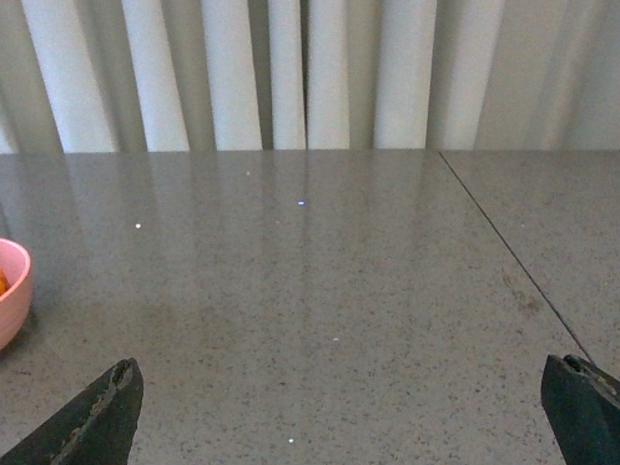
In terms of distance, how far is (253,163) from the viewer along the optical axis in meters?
0.649

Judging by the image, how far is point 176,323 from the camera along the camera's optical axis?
0.353 m

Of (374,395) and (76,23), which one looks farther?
(76,23)

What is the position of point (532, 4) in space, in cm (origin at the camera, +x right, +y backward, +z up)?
(28.5, -66.4, 29.4)

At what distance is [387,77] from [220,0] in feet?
0.789

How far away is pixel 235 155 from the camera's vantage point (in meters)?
0.674

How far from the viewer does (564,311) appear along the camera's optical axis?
37.7cm

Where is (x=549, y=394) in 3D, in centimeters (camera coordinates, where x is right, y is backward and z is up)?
(4.8, -9.9, -3.2)

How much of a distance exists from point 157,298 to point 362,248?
0.188m

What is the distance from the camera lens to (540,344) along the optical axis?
34.0cm

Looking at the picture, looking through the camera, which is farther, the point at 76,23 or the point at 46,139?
the point at 46,139

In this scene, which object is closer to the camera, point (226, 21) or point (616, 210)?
point (616, 210)

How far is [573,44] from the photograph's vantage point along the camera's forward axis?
69.5 cm

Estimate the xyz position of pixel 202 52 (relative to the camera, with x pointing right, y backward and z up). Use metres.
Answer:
(-0.145, -0.677, 0.243)

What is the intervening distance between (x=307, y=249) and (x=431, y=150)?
14.07 inches

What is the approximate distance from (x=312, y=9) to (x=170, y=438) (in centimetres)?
55.1

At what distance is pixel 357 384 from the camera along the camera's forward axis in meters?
0.300

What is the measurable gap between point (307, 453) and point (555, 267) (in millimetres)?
294

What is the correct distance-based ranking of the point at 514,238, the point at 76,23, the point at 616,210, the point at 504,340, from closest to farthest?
the point at 504,340 < the point at 514,238 < the point at 616,210 < the point at 76,23

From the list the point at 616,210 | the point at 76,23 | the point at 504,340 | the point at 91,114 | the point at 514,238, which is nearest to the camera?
the point at 504,340

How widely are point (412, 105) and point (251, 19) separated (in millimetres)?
245

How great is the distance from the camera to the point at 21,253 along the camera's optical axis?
324mm

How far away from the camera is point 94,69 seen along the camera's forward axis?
0.653 metres
